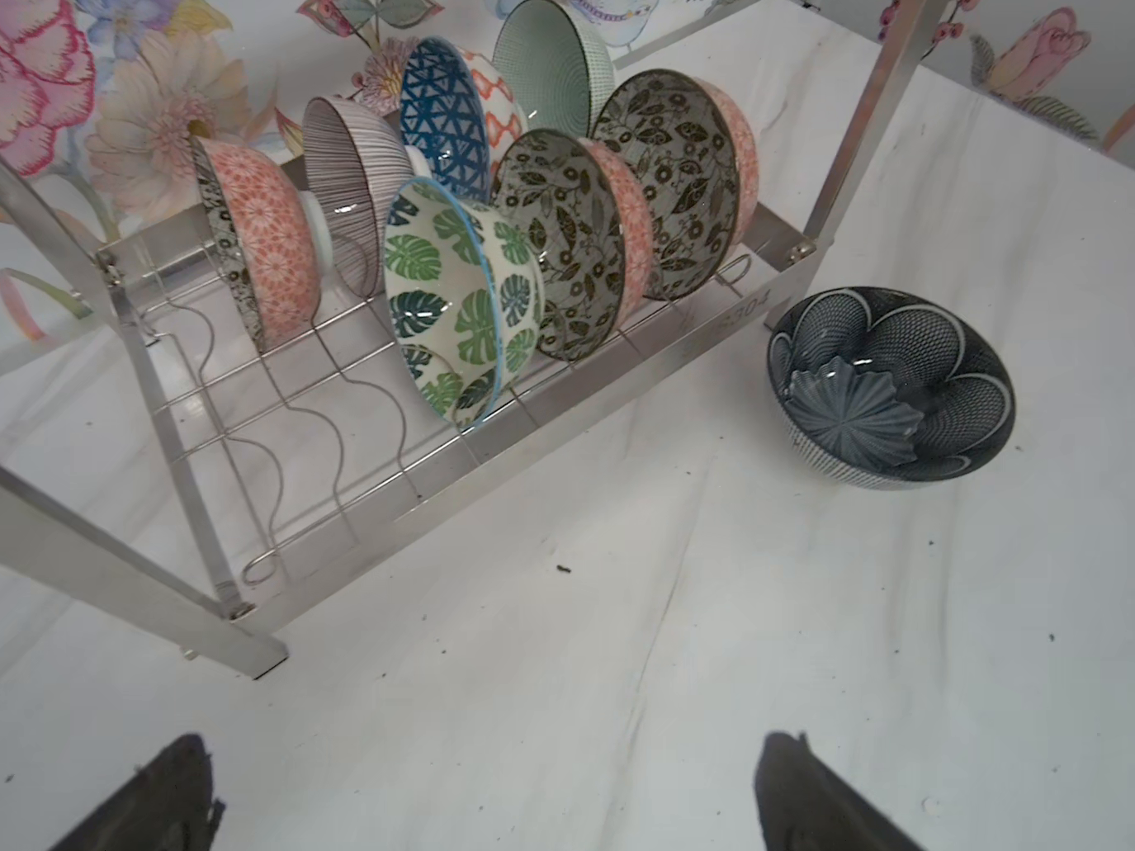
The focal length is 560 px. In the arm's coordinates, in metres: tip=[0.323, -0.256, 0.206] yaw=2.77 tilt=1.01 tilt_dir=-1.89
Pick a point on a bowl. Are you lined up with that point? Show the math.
Bowl: pixel (886, 377)
Going straight down, the gripper lands at: (515, 798)
Offset right in the picture ≈ 0.225 m
Offset up in the picture ≈ 0.196 m
Picture right, in the arm's axes = (cos(yaw), sin(yaw)) = (cos(2.77), sin(2.77)) = (-0.932, 0.363)
Picture up, in the arm's axes = (-sin(yaw), cos(yaw)) = (-0.363, -0.932)
Move = offset right · picture right + offset up · picture up = 0.225 · (-0.932, 0.363) + 0.196 · (-0.363, -0.932) = (-0.281, -0.101) m
New position = tip + move = (0.323, -0.256) + (-0.281, -0.101) = (0.042, -0.357) m
Length of the move = √((-0.281)² + (-0.101)²) = 0.299 m
Lined up (within 0.02 m)? 0.299 ≥ 0.02, so no
